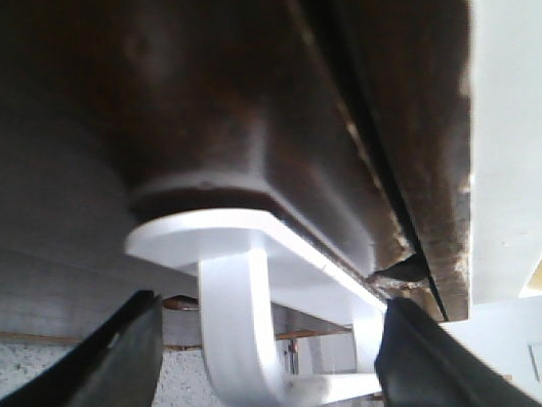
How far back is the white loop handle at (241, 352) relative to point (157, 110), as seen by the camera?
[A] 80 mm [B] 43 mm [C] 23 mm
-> B
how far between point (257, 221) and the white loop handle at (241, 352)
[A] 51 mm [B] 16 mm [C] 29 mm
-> C
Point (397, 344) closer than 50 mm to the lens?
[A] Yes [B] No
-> B
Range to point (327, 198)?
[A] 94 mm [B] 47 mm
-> A
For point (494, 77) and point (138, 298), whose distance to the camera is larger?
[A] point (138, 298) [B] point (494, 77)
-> A
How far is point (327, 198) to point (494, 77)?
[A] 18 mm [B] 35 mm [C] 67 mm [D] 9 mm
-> B
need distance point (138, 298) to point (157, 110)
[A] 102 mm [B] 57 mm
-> B
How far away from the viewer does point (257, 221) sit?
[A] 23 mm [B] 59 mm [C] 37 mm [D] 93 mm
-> D
